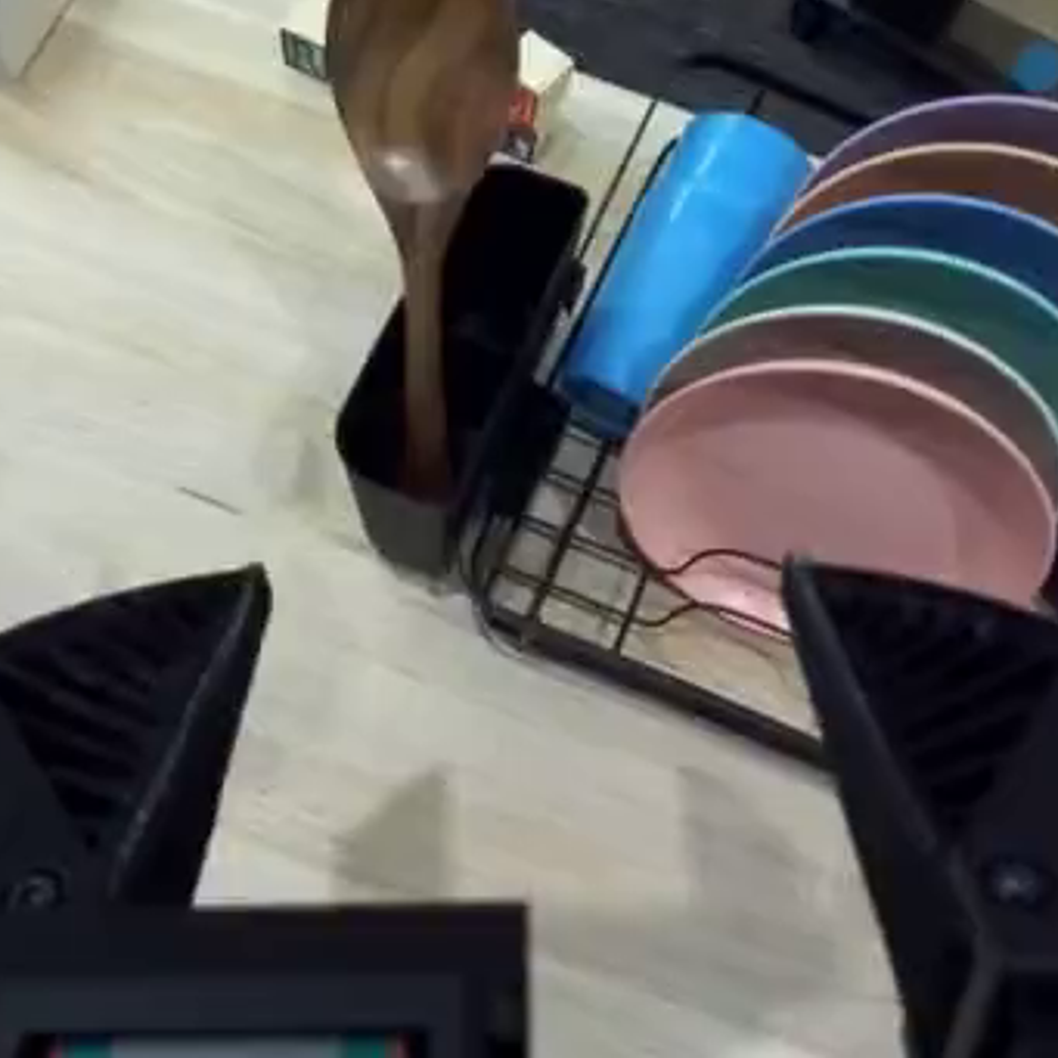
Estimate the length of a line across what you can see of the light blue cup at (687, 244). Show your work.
Real size ≈ 16.3 cm
Edges: (575, 413), (767, 124)
Size in the image = sqrt((767 - 575)^2 + (413 - 124)^2) = 347 px
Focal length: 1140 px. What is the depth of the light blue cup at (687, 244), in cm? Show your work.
Depth = focal length * real size / size in the image = 1140 * 16.3 / 347 = 53.6 cm
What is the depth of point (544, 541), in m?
0.55
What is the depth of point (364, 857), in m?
0.48
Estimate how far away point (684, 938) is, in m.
0.49
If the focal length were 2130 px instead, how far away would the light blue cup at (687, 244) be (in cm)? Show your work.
Depth = focal length * real size / size in the image = 2130 * 16.3 / 347 = 100.1 cm
